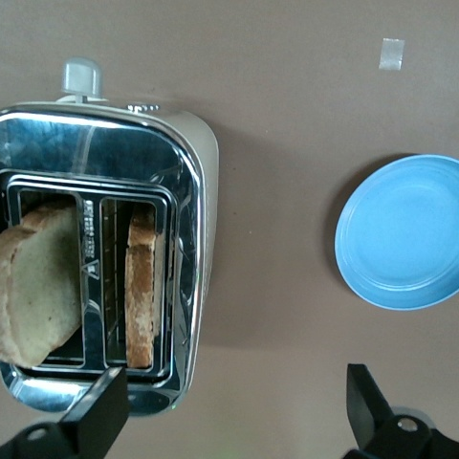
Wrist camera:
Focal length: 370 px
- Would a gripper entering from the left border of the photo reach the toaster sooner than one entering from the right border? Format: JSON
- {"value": "yes"}
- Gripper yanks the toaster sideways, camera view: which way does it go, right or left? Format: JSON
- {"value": "right"}
